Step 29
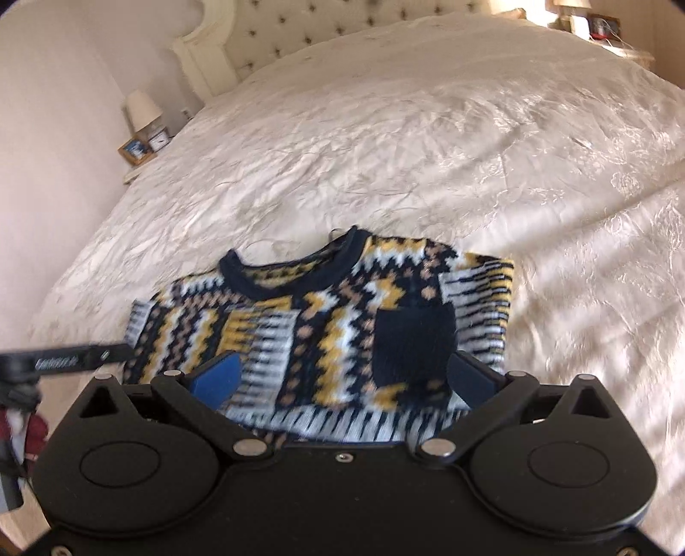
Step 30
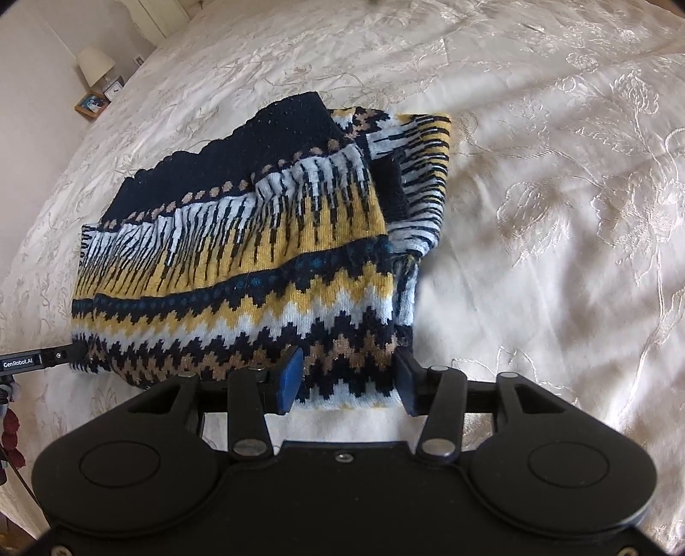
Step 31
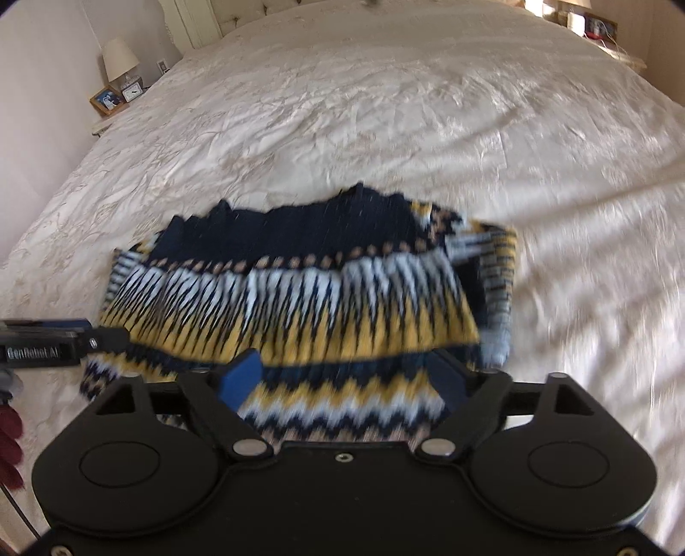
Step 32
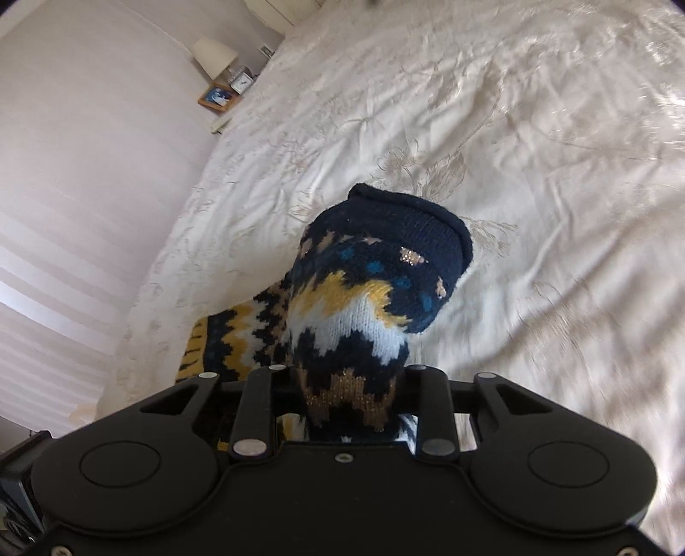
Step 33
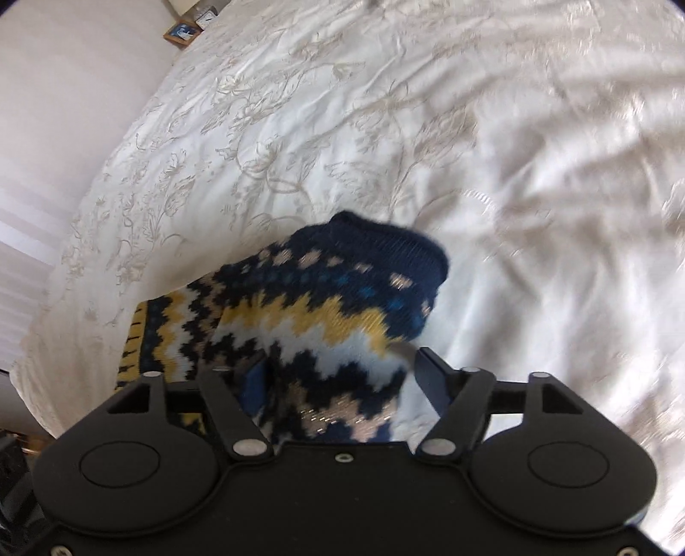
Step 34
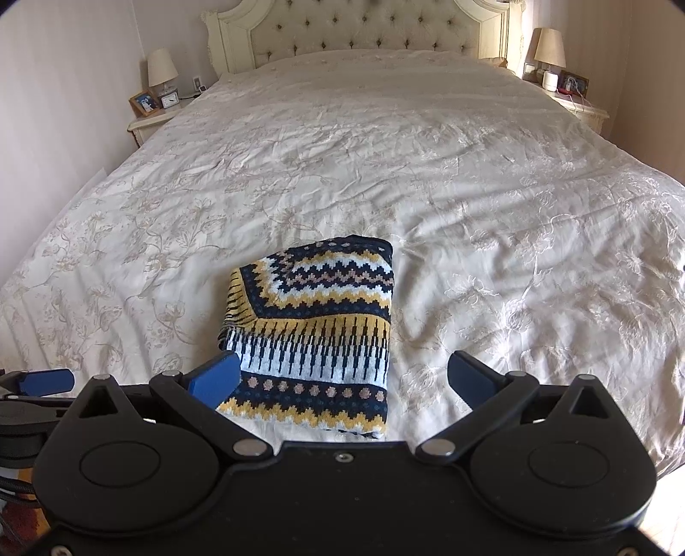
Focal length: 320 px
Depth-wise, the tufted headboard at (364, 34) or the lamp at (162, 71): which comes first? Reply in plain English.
I'd say the tufted headboard.
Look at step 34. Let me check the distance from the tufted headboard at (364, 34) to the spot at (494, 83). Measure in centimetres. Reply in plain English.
They're about 61.9 cm apart.
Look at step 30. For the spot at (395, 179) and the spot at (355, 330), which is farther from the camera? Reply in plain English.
Probably the spot at (395, 179).
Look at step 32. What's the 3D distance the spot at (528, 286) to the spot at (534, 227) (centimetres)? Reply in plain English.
Close to 4.6 cm.
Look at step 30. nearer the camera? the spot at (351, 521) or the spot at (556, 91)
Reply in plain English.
The nearer one is the spot at (351, 521).
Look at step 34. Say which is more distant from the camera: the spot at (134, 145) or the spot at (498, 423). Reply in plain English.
The spot at (134, 145) is farther.
